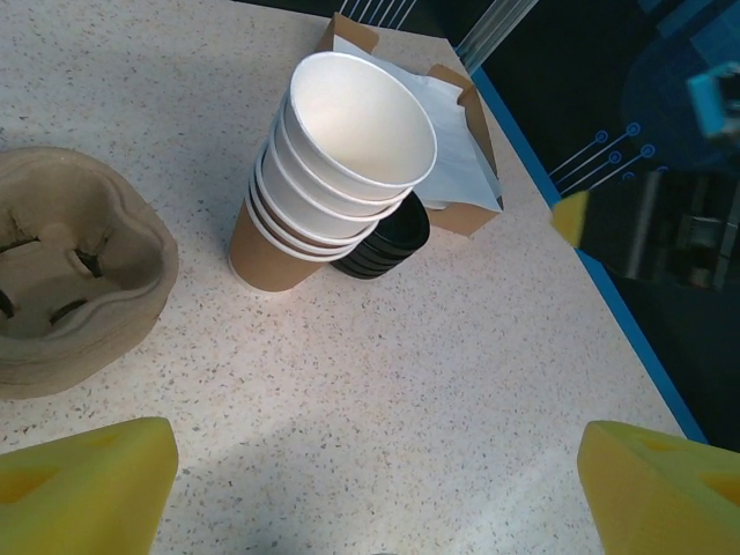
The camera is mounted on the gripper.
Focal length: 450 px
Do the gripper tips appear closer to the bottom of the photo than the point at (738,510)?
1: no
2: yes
1: no
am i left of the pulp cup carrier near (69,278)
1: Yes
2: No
2: No
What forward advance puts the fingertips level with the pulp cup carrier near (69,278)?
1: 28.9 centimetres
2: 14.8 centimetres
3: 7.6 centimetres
2: 14.8 centimetres
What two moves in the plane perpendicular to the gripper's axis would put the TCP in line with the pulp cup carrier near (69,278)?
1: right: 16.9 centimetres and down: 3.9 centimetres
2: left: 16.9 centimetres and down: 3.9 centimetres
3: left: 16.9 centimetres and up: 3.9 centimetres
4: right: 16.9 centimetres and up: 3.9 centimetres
2: left: 16.9 centimetres and down: 3.9 centimetres
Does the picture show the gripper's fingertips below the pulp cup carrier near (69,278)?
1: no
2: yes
2: yes
